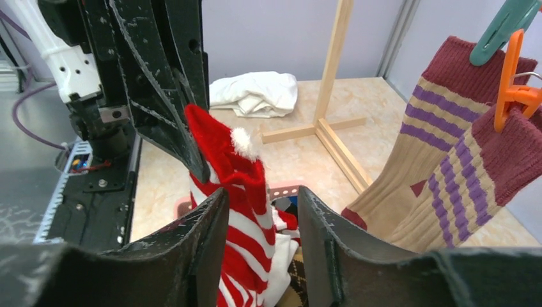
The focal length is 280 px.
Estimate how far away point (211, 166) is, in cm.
14.9
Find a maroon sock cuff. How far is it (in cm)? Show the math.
Location: (511, 153)
Opposite edges: (506, 120), (506, 203)
Span in pixels = 203 - 120 = 83 px
Real span ~ 4.8 cm
Depth = focal length * real span / span in pixels = 280 * 4.8 / 83 = 16.2 cm
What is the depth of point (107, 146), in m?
0.52
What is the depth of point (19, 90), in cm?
67.9
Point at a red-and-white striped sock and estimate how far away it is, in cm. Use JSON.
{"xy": [262, 226], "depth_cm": 16.2}
